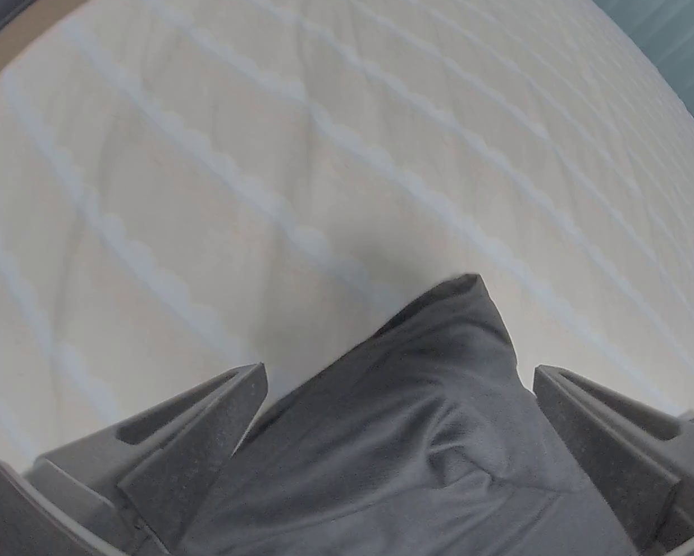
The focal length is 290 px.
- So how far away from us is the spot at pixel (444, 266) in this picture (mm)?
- 190mm.
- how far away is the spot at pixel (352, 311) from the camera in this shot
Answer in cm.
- 18cm.
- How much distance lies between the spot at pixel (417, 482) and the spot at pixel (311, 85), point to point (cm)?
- 28cm.
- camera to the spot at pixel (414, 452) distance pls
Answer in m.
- 0.16m.
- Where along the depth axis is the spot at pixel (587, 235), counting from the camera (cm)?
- 22cm.
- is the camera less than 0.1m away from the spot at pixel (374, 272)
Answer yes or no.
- No.
